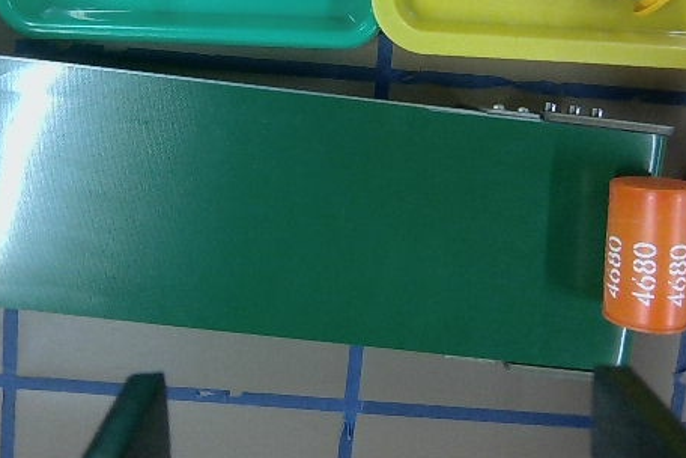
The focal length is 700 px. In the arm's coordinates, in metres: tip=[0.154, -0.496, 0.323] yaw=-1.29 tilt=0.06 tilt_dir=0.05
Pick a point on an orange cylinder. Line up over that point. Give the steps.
Orange cylinder: pixel (653, 211)
Going straight down, the gripper lands at: (339, 209)
Offset right in the picture: about 0.174 m
Offset up in the picture: about 0.000 m
Picture right, in the arm's axes = (cos(yaw), sin(yaw)) = (cos(-1.29), sin(-1.29)) = (0.277, -0.961)
Picture up, in the arm's axes = (-sin(yaw), cos(yaw)) = (0.961, 0.277)
Move = offset right * picture right + offset up * picture up = 0.174 * (0.277, -0.961) + 0.000 * (0.961, 0.277) = (0.048, -0.167) m
Target = tip + move = (0.154, -0.496) + (0.048, -0.167) = (0.202, -0.663) m
Length of the move = sqrt(0.048^2 + (-0.167)^2) = 0.174 m
Lined up to begin with (within 0.02 m)? 0.174 >= 0.02, so no
